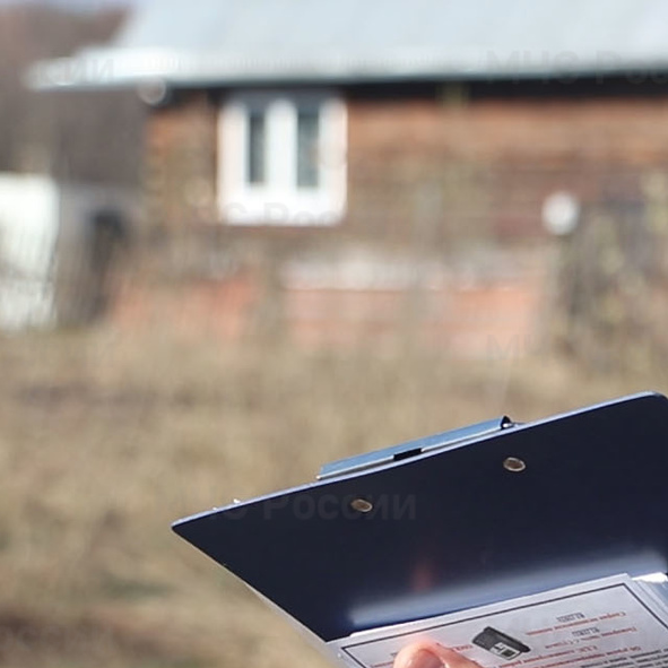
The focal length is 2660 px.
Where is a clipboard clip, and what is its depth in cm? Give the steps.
Position in the image: (413, 448)
Edges: (319, 475), (511, 421)
Size in pixels = √((511 - 319)² + (475 - 421)²) = 199 px
Actual size ≈ 8.1 cm
Depth = focal length × actual size / size in pixels = 2660 × 8.1 / 199 = 108.3 cm
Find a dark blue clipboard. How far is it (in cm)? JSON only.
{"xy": [607, 529], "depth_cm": 108.2}
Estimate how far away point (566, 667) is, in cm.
114.6
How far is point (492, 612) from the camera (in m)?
1.131
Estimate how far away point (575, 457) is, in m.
1.051
